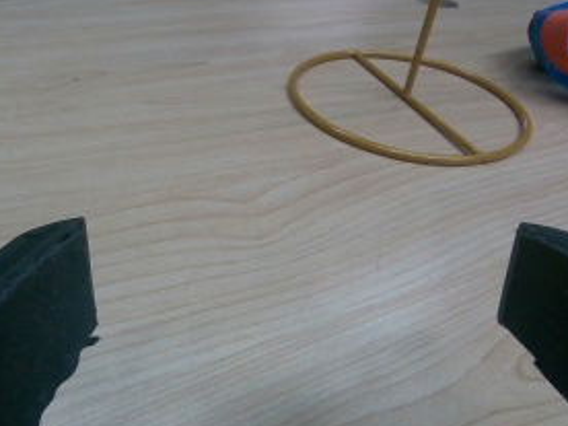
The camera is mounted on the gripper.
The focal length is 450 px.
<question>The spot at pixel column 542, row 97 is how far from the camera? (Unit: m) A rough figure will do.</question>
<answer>0.35 m</answer>
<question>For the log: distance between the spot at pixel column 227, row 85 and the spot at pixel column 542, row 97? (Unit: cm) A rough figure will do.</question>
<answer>24 cm</answer>
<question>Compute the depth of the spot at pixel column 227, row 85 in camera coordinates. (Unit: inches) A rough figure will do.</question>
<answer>12 in</answer>
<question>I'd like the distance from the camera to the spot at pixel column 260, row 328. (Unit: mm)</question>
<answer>158 mm</answer>
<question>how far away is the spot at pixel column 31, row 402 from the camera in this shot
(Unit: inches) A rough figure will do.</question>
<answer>3 in</answer>
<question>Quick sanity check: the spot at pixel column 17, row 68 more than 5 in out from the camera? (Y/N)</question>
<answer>Y</answer>
